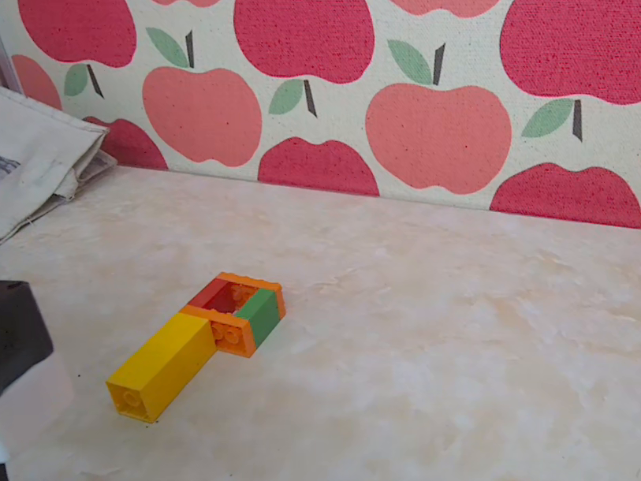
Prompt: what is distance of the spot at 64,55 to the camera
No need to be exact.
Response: Maybe 0.81m.

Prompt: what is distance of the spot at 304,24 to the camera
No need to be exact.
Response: Maybe 0.65m.

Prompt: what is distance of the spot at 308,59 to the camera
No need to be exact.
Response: Maybe 0.67m.

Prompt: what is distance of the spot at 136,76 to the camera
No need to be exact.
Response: Maybe 0.78m.

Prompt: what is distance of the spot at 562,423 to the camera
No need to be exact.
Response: Maybe 0.36m.

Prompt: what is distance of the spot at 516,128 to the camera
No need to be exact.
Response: Maybe 0.61m.

